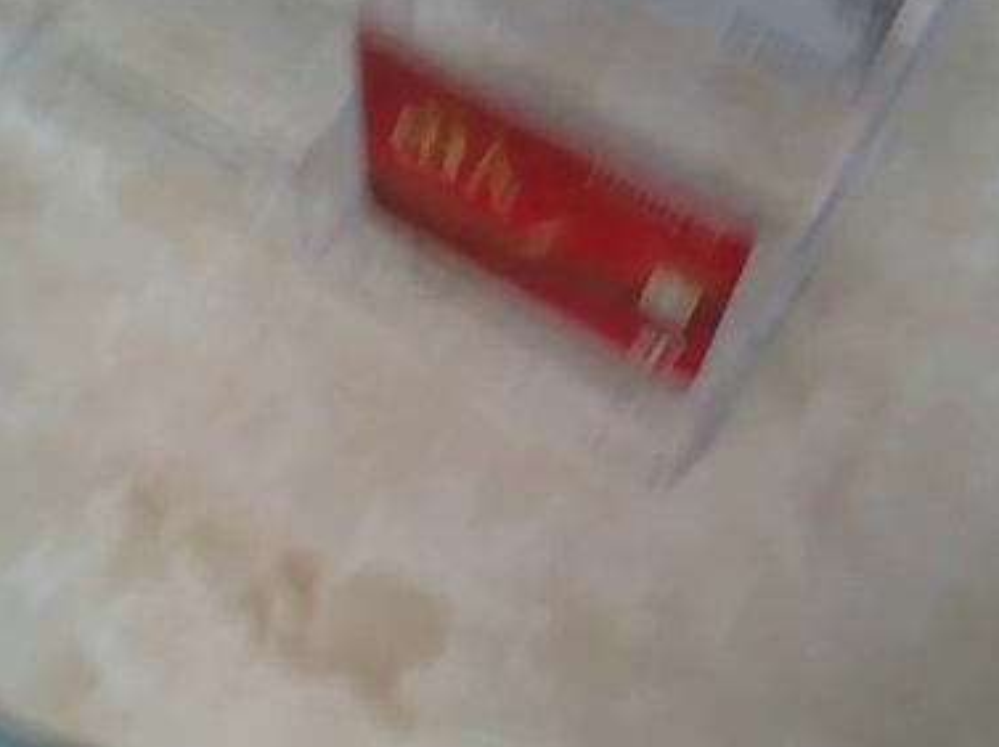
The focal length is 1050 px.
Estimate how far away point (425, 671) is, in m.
0.212
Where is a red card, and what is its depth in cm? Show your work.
Location: (637, 263)
Edges: (363, 121), (725, 310)
Size in pixels = sqrt((725 - 363)**2 + (310 - 121)**2) = 408 px
True size ~ 8.6 cm
Depth = focal length * true size / size in pixels = 1050 * 8.6 / 408 = 22.1 cm
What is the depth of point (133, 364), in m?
0.233
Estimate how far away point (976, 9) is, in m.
0.268
